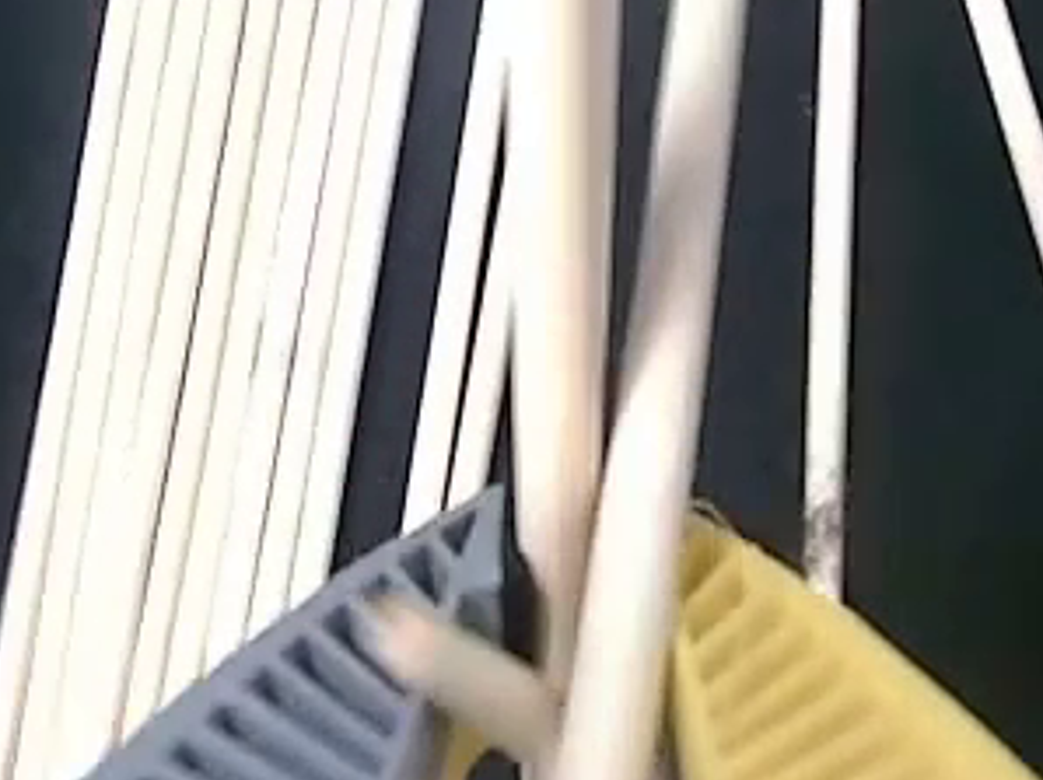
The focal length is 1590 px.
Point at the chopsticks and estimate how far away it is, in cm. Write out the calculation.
Pixel: (257, 176)
Opposite edges: (74, 212), (377, 265)
Apparent size = √((377 - 74)² + (265 - 212)²) = 308 px
Real size ≈ 5.0 cm
Distance from the camera = focal length · real size / apparent size = 1590 · 5.0 / 308 = 25.8 cm
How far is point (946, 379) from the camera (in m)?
0.241
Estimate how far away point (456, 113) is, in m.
0.252
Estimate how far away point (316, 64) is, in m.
0.251
